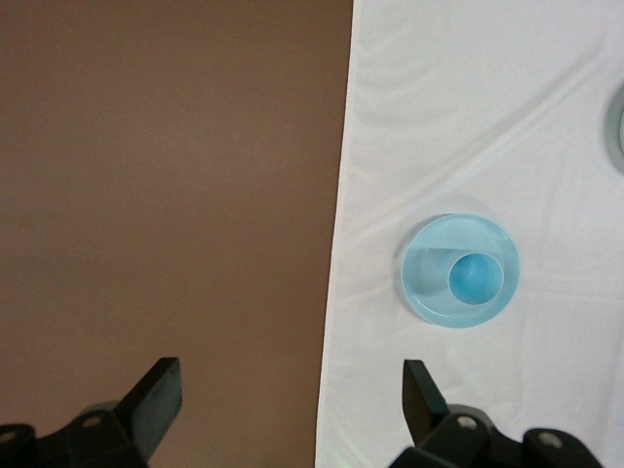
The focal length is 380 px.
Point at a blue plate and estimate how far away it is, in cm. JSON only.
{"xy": [469, 233], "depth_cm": 59.5}
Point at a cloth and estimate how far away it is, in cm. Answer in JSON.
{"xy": [484, 104], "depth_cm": 57.1}
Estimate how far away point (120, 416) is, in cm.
11.4
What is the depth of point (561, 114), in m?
0.57
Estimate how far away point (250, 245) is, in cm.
61.7
